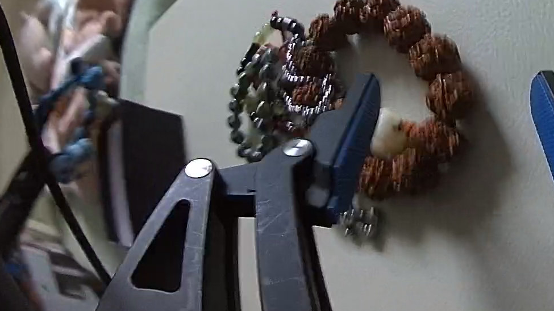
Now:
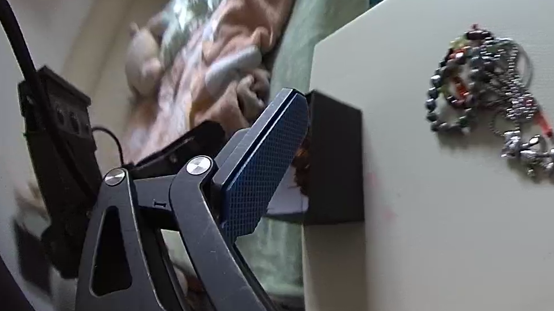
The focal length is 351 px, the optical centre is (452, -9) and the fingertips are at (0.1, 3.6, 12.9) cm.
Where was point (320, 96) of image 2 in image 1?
[132, 106]
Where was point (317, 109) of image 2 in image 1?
[128, 124]
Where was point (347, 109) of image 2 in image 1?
[164, 117]
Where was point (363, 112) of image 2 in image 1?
[183, 119]
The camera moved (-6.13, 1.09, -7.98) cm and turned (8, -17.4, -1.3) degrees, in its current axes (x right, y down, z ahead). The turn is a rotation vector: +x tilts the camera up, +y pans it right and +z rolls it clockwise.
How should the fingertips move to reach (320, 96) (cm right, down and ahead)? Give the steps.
Match in image 1: (132, 106)
Lens distortion: too large to triangulate
Depth ≈ 29.2 cm
Right of the camera ≈ -12.0 cm
Down from the camera ≈ 9.5 cm
Offset = (right, down, depth) − fingertips = (-12.0, 9.5, 29.2) − (0.1, 3.6, 12.9) = (-12.1, 5.9, 16.3) cm
Between the fingers? no
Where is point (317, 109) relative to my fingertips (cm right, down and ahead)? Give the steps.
Match in image 1: (128, 124)
Lens distortion: too large to triangulate
Depth ≈ 28.2 cm
Right of the camera ≈ -11.9 cm
Down from the camera ≈ 10.4 cm
Offset = (right, down, depth) − fingertips = (-11.9, 10.4, 28.2) − (0.1, 3.6, 12.9) = (-12.0, 6.8, 15.3) cm
Between the fingers? no
